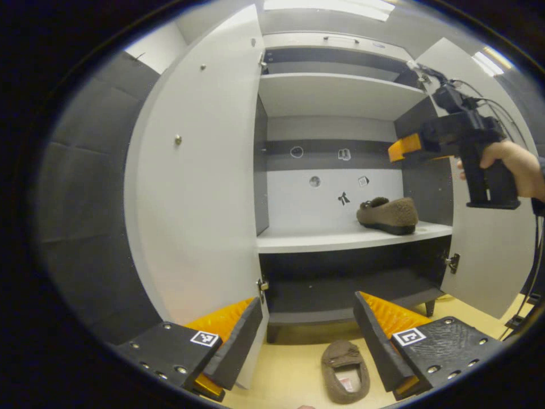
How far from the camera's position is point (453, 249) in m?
0.260

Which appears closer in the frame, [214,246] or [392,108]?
[214,246]

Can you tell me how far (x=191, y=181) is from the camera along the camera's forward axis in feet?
0.481

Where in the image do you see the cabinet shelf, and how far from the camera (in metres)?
(336, 241), 0.339 metres

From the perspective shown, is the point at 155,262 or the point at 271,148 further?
the point at 271,148

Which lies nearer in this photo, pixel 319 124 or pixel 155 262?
pixel 155 262

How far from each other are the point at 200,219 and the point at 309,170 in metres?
0.477

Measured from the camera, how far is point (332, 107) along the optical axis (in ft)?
1.600

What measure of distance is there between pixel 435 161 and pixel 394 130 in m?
0.272

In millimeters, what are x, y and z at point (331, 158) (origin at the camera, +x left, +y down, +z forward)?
(-192, -177, 564)

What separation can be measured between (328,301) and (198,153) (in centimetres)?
42.5

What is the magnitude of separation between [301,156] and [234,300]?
20.14 inches

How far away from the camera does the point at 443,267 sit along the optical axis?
11.26 inches

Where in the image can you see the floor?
(290,378)

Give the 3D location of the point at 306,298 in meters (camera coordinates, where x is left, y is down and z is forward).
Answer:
(-0.076, 0.266, 0.390)

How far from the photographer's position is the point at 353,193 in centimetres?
56.5

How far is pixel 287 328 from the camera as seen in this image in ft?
1.289

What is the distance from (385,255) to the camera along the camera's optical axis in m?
0.514

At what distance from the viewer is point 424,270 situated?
14.50 inches
